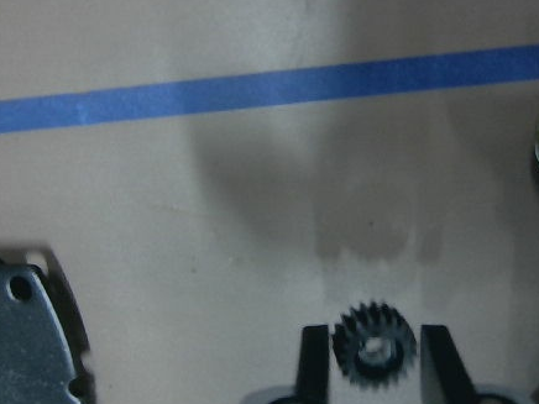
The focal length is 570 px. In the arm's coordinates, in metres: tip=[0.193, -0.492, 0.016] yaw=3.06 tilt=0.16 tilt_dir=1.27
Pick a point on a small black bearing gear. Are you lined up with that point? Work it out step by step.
Small black bearing gear: at (372, 339)
Where the gripper would land: (375, 360)
Gap right in the picture ≈ -0.001 m
Gap up in the picture ≈ 0.007 m
Picture right, in the arm's axes = (cos(yaw), sin(yaw)) = (cos(3.06), sin(3.06)) = (-0.997, 0.082)
Picture up, in the arm's axes = (-sin(yaw), cos(yaw)) = (-0.082, -0.997)
Move = gap right × picture right + gap up × picture up = -0.001 × (-0.997, 0.082) + 0.007 × (-0.082, -0.997) = (0.000, -0.007) m
Goal = tip + move = (0.193, -0.492) + (0.000, -0.007) = (0.193, -0.499) m
Distance to move = √(0.000² + (-0.007)²) = 0.007 m
Lined up (within 0.02 m)? 0.007 < 0.02, so yes
